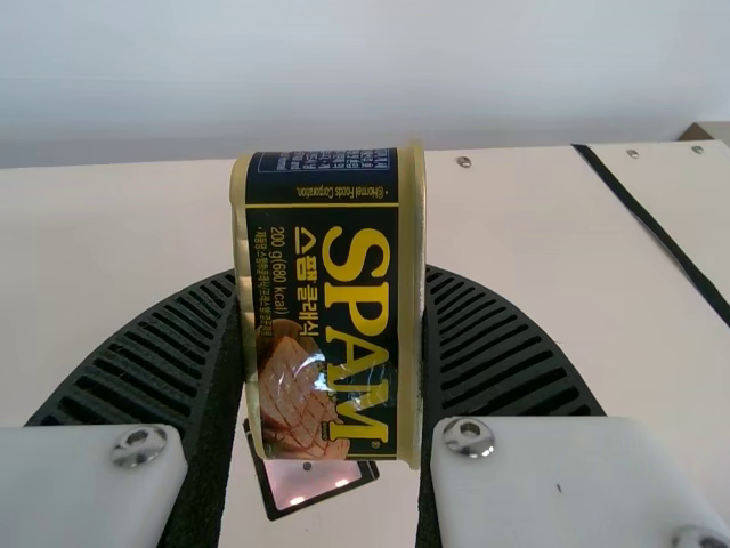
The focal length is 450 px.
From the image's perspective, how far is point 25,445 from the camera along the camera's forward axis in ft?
0.218

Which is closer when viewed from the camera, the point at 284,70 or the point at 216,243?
the point at 216,243

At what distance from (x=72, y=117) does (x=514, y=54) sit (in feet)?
1.259

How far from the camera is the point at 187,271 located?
27.3 cm

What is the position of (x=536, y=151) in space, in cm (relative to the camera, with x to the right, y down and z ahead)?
(17.8, -12.0, 45.9)

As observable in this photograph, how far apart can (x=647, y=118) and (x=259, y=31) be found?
53.0 centimetres

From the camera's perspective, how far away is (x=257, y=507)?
211 mm

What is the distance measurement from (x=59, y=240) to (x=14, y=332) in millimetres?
61

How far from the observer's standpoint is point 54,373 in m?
0.220

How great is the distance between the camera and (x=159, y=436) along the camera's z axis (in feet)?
0.225

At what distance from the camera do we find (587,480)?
0.198ft

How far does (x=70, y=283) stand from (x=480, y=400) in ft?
0.825

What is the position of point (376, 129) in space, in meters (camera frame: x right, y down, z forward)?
(0.012, -0.134, 0.435)

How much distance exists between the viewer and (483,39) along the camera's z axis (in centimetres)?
39.9

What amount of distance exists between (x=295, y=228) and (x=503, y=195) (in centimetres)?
33.1

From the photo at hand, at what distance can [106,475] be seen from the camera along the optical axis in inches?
2.44

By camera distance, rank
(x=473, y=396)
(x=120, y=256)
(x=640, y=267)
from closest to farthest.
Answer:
(x=473, y=396)
(x=120, y=256)
(x=640, y=267)

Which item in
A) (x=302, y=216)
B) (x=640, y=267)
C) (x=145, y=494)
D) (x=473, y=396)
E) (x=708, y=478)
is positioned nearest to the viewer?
(x=145, y=494)

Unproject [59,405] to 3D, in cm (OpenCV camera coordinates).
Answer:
(-5.6, 2.5, 8.0)

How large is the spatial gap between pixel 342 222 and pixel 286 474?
0.168 metres

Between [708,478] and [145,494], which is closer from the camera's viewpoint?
[145,494]

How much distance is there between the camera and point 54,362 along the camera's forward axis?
22.3cm
